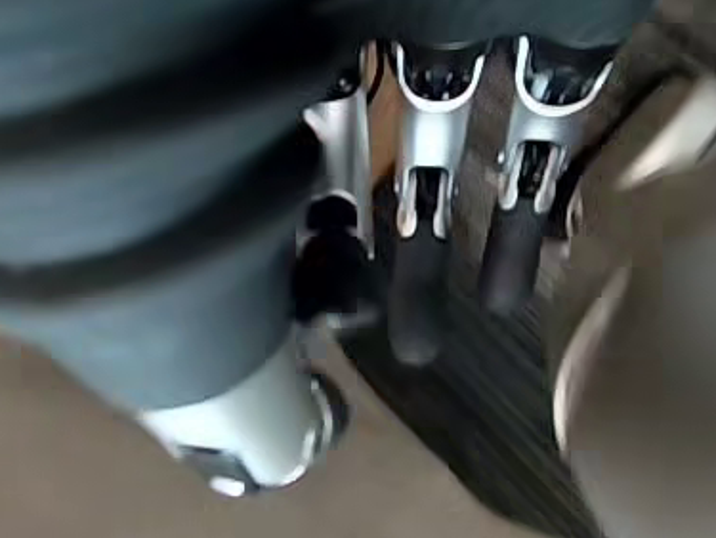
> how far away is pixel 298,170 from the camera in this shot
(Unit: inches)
3.1 inches
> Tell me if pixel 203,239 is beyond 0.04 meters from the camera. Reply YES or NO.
YES
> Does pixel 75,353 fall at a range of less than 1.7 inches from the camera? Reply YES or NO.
NO
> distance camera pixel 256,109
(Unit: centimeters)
6.2 centimeters
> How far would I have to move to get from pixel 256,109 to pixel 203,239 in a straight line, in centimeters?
1.8 centimeters
